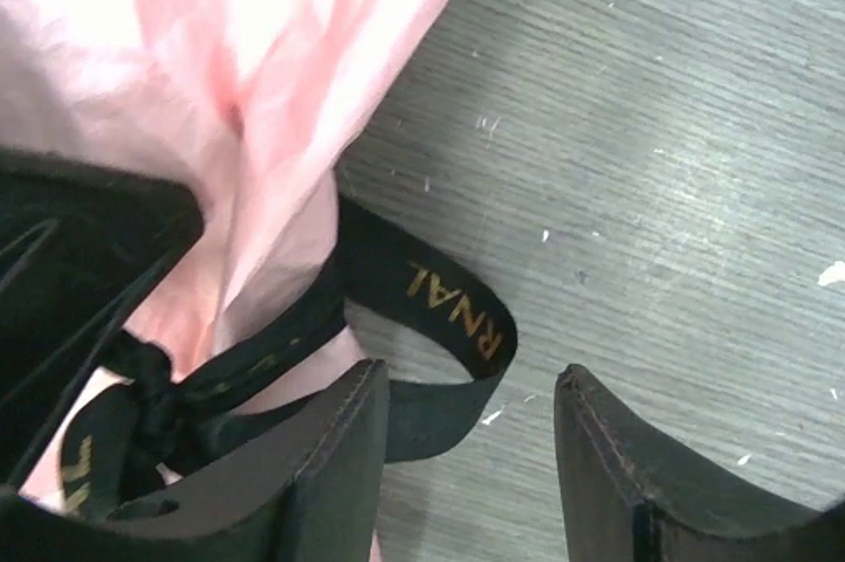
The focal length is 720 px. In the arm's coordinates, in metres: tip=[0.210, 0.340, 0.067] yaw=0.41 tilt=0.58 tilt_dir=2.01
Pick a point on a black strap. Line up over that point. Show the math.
Black strap: pixel (156, 420)
Going straight down, the gripper lands at: (472, 309)
Offset right in the image ≈ -0.056 m
Offset up in the image ≈ 0.001 m
Image right, in the arm's axes = (cos(yaw), sin(yaw)) = (cos(0.41), sin(0.41)) = (0.917, 0.399)
Image up, in the arm's axes = (-sin(yaw), cos(yaw)) = (-0.399, 0.917)
Move = offset right * image right + offset up * image up = -0.056 * (0.917, 0.399) + 0.001 * (-0.399, 0.917) = (-0.052, -0.021) m
New position = tip + move = (0.210, 0.340) + (-0.052, -0.021) = (0.158, 0.319) m
Distance to move = sqrt((-0.052)^2 + (-0.021)^2) = 0.056 m
Lined up to begin with (within 0.02 m)? 0.056 >= 0.02, so no
